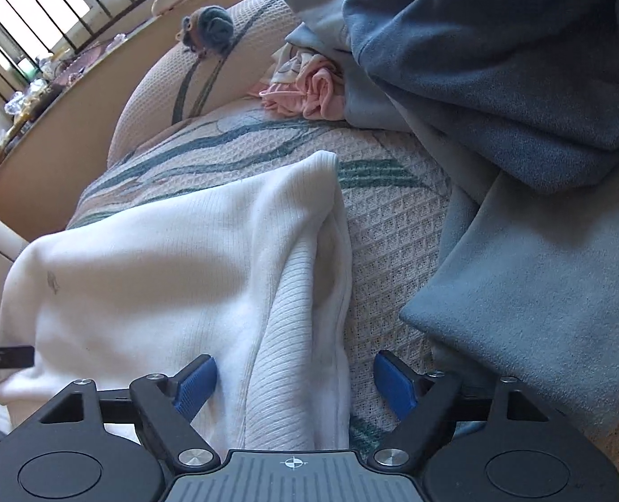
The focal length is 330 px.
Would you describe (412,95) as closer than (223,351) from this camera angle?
No

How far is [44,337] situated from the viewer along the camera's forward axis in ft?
0.554

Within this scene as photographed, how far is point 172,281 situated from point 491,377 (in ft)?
0.471

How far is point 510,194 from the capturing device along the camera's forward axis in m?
0.127

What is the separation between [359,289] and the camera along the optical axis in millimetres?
169

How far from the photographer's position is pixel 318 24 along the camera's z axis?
21.8 cm

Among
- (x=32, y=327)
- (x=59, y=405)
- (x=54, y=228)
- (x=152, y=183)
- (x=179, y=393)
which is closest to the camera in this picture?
(x=59, y=405)

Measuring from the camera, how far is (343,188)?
0.207m

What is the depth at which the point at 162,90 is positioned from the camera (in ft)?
1.283

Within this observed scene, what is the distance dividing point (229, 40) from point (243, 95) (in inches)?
2.98

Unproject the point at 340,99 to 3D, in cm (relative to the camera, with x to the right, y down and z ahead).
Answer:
(2.4, -11.5, 23.3)

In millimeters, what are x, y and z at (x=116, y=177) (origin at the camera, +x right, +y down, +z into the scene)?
(-236, -96, 357)

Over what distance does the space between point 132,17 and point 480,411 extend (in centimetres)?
143.6

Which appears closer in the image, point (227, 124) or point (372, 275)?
point (372, 275)

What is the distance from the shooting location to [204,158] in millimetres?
286

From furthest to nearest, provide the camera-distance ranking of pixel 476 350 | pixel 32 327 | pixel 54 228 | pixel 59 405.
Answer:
1. pixel 54 228
2. pixel 32 327
3. pixel 476 350
4. pixel 59 405

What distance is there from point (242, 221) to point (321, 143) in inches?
4.50

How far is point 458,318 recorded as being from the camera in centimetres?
12.0

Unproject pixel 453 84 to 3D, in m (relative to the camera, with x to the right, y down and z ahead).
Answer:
(0.063, -0.074, 0.123)

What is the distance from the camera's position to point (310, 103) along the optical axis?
246 mm

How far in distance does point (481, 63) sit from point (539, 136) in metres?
0.042

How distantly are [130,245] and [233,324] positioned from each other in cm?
7.3

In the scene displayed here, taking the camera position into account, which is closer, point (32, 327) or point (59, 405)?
point (59, 405)
